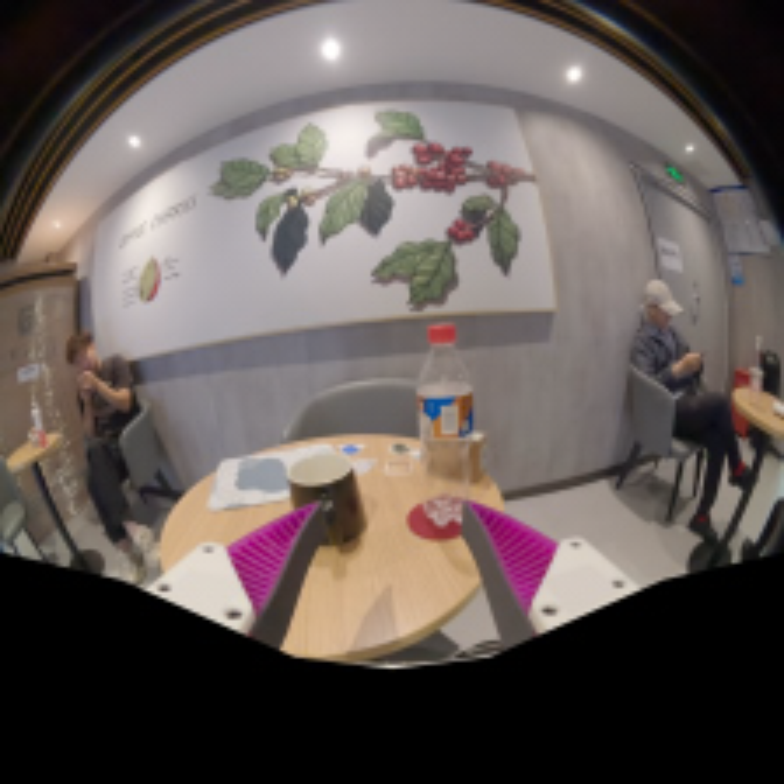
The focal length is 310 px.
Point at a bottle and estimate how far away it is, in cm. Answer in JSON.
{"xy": [446, 393], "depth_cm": 30.7}
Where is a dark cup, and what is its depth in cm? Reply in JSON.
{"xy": [327, 481], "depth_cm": 34.3}
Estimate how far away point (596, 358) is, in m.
1.402
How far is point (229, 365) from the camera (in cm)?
145.2
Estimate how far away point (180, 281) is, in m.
1.287
